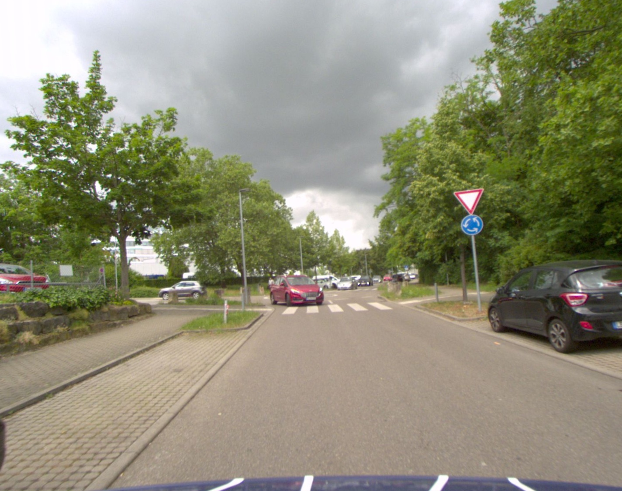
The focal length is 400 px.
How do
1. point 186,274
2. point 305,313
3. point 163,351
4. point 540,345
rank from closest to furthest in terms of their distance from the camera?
point 540,345 < point 163,351 < point 305,313 < point 186,274

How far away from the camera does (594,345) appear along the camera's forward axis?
6.02 m

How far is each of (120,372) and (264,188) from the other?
47352 millimetres

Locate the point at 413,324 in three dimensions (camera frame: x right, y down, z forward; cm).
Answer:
(312, 244, 1204)

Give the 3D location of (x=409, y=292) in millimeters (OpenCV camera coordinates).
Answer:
(5179, 2501, 20763)

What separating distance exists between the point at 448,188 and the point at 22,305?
505 inches

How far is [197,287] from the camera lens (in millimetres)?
34076

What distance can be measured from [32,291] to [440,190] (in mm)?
12573

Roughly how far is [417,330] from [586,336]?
510cm

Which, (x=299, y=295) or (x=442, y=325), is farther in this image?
(x=299, y=295)

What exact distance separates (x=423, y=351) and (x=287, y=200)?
57.1 metres

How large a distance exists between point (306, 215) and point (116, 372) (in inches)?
1680

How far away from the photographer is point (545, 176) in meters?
12.8

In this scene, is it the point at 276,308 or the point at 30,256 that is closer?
the point at 276,308

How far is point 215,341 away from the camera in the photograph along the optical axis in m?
9.85

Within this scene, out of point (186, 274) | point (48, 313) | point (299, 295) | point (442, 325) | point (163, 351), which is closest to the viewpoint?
point (163, 351)

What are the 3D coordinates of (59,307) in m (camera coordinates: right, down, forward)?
(-6.47, 1.62, 10.10)

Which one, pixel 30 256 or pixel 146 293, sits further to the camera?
pixel 30 256

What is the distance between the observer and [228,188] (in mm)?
51127

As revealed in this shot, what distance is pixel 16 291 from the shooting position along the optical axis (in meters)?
11.1

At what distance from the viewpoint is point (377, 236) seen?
158ft

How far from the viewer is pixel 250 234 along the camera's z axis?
46.5m

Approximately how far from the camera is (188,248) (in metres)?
54.3
